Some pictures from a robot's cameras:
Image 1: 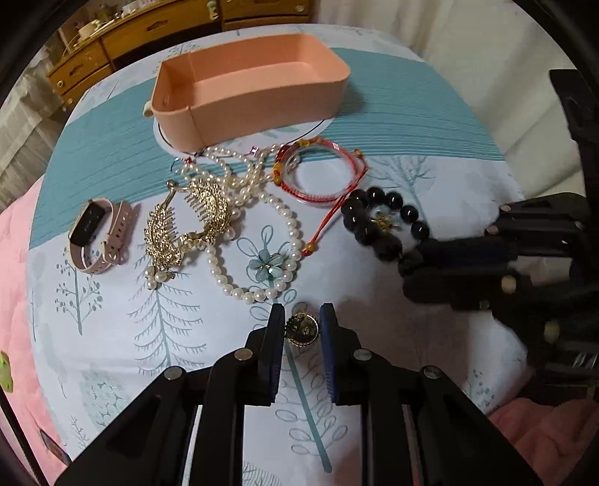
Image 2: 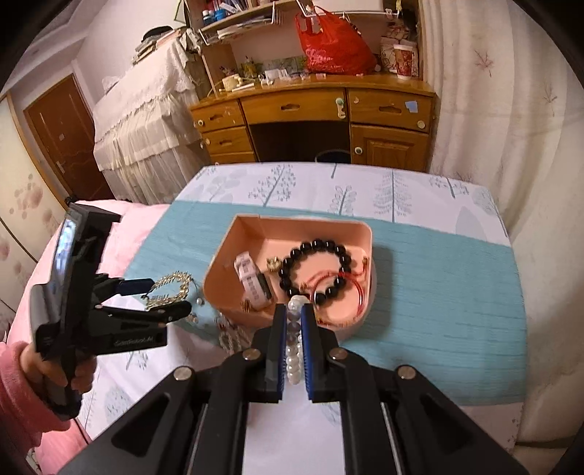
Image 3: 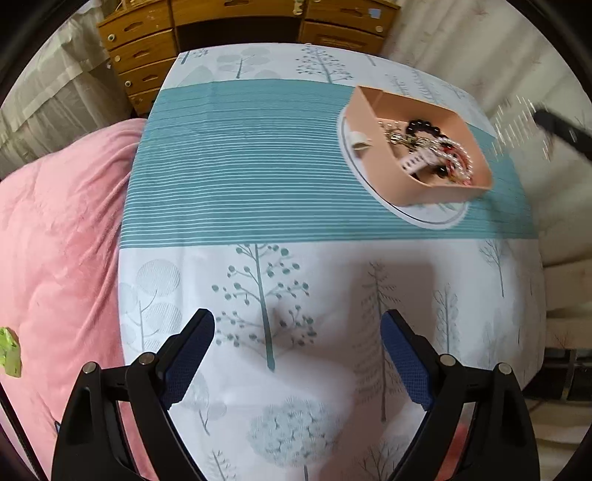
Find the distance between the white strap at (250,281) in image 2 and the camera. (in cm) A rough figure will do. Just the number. 22
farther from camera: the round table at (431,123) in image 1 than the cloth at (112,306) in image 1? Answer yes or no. Yes
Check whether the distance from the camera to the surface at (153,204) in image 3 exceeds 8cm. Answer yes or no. Yes
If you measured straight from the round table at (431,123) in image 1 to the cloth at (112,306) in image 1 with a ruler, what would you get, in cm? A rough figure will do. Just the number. 37
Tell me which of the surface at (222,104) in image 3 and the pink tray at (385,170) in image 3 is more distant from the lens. surface at (222,104) in image 3
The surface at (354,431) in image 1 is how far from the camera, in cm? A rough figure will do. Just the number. 12
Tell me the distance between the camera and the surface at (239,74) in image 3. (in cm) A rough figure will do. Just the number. 24
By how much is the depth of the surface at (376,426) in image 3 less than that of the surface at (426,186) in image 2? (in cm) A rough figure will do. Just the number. 17
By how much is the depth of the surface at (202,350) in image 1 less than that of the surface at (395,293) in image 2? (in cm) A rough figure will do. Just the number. 10
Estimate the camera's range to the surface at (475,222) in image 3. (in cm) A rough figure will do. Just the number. 23
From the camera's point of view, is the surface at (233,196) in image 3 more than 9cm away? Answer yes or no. Yes
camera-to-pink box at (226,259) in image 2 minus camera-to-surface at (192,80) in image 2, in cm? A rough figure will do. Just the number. -65
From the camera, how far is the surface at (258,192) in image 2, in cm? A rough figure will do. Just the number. 40
